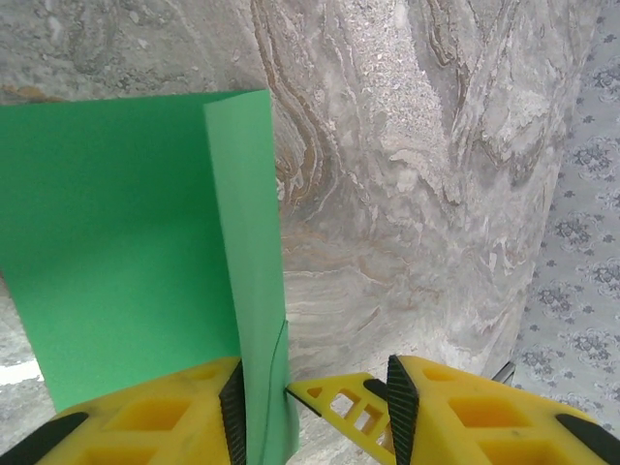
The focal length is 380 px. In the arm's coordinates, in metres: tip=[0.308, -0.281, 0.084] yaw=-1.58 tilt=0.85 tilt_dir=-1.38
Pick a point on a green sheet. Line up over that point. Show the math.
Green sheet: at (139, 285)
Spot straight below the gripper: (186, 298)
Gap right in the picture ≈ -0.014 m
Gap up in the picture ≈ 0.009 m
Picture right, in the arm's axes = (cos(yaw), sin(yaw)) = (cos(-1.58), sin(-1.58)) = (-0.009, -1.000)
Picture up, in the arm's axes = (-sin(yaw), cos(yaw)) = (1.000, -0.009)
Move = gap right * picture right + gap up * picture up = -0.014 * (-0.009, -1.000) + 0.009 * (1.000, -0.009) = (0.009, 0.014) m
New position = tip + move = (0.308, -0.281) + (0.009, 0.014) = (0.317, -0.267) m
Distance to move = sqrt(0.009^2 + 0.014^2) = 0.017 m
Lined up before moving (within 0.02 m)? 0.017 < 0.02, so yes
